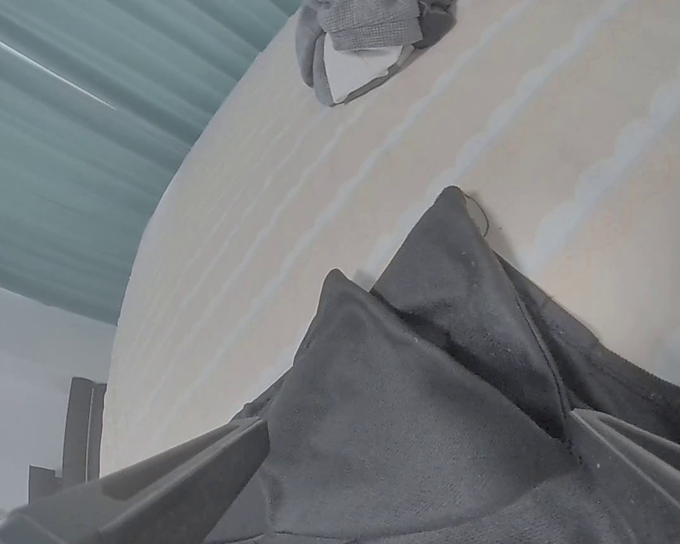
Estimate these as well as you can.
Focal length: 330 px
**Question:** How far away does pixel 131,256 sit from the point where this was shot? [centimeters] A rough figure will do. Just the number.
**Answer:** 197

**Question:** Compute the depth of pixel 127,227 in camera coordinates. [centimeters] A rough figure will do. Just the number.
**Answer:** 182

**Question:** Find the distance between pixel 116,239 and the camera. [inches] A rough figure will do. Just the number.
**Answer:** 73

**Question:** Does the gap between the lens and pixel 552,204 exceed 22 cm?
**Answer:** no

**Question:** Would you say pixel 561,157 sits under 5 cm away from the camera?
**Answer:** no

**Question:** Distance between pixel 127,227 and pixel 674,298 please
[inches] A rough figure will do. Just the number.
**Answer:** 88

